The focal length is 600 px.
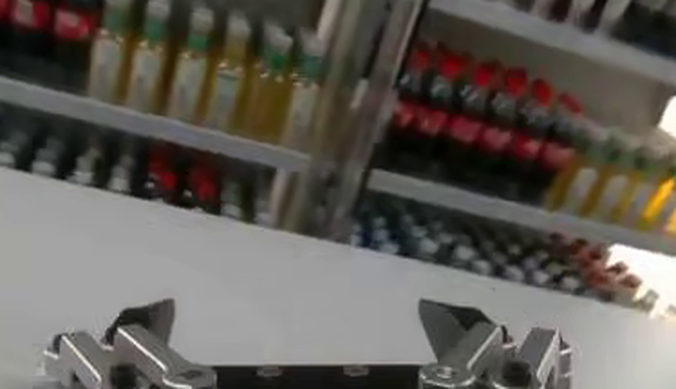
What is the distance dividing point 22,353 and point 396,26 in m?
0.786

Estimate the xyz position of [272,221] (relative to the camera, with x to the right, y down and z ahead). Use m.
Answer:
(-0.133, 0.052, 1.171)

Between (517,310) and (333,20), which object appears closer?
(517,310)

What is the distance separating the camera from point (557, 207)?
1328 mm

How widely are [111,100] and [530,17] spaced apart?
78.7 centimetres

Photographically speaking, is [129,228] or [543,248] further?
[543,248]

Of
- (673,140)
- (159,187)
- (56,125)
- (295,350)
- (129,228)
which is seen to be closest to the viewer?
(295,350)

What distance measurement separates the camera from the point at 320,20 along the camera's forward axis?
1.402m

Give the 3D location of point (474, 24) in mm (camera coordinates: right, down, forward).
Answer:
(324, -411, 1474)

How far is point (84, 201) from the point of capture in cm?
50.6

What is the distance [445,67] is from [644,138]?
0.502 meters

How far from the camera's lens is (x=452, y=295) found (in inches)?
23.42

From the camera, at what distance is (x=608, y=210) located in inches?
53.27

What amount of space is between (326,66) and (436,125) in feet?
0.822

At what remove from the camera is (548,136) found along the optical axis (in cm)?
126.9

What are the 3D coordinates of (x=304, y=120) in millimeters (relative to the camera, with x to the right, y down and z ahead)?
(-65, -139, 1113)

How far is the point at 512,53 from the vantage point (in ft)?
5.048

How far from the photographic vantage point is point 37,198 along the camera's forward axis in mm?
484

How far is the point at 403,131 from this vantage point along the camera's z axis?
3.886ft

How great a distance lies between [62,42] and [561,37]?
0.921 meters

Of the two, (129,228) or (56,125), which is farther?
(56,125)

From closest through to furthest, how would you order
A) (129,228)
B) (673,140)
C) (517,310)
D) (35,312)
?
(35,312)
(129,228)
(517,310)
(673,140)

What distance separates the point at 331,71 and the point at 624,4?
59.8 centimetres
